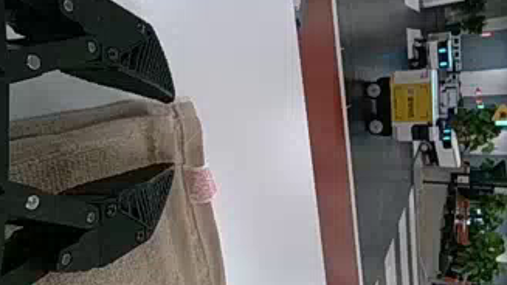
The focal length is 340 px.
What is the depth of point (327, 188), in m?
2.666
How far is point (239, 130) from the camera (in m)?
0.283
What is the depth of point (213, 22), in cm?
25.5
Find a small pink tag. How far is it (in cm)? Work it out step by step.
Pixel: (199, 180)
Endpoints: (188, 187), (212, 180)
Apparent size = √((212 − 188)² + (187 − 180)²) = 25 px
Real size ≈ 1.7 cm
Depth = focal length × real size ÷ apparent size = 340 × 1.7 ÷ 25 = 23.1 cm
